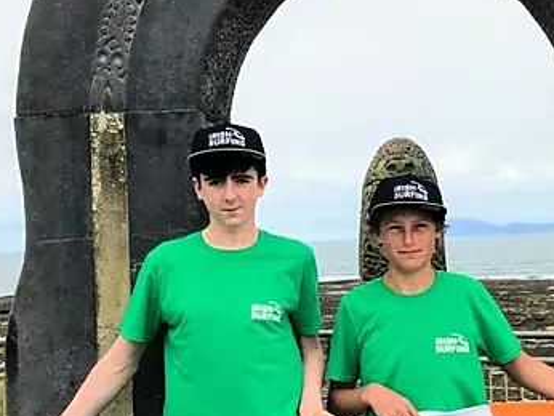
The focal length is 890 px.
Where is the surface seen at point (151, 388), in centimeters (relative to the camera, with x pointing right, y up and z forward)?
(-55, -81, 404)

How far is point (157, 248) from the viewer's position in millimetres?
3613

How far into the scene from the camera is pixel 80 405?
11.7 feet

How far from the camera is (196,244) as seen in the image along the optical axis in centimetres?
354

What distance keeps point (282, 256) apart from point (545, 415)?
4.06ft

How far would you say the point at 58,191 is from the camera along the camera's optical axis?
416cm

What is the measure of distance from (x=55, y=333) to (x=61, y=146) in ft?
2.77

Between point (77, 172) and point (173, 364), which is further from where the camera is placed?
point (77, 172)

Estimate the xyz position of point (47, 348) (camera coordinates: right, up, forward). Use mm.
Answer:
(-1022, -633, 4131)

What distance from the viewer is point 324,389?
404 centimetres

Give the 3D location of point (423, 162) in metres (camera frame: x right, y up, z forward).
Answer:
(1.21, 0.38, 7.25)

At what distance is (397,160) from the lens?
718cm

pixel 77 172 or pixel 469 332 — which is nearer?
pixel 469 332

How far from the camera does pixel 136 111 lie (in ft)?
13.5

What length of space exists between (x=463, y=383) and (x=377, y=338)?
15.5 inches

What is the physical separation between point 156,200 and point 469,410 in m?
1.68

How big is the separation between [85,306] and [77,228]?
1.17 ft

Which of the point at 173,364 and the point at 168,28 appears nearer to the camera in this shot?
the point at 173,364

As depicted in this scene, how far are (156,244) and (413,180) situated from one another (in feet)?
4.05

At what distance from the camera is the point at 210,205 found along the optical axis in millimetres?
3503

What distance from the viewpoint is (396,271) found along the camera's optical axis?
142 inches
